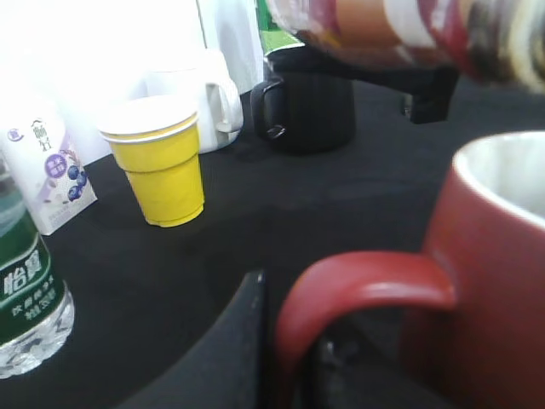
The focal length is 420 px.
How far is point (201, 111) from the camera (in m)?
0.415
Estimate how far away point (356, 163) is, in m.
0.371
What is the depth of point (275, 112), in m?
0.390
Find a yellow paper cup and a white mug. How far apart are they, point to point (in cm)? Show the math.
Yellow paper cup: at (161, 161), depth: about 28.9 cm
White mug: at (203, 95), depth: about 40.8 cm
Offset across the image: about 7.4 cm
Depth offset = 40.8 - 28.9 = 11.9 cm
Distance = sqrt(offset across the image^2 + depth offset^2) = sqrt(7.4^2 + 11.9^2) = 14.0 cm
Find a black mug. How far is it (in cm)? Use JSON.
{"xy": [312, 112], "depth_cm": 38.2}
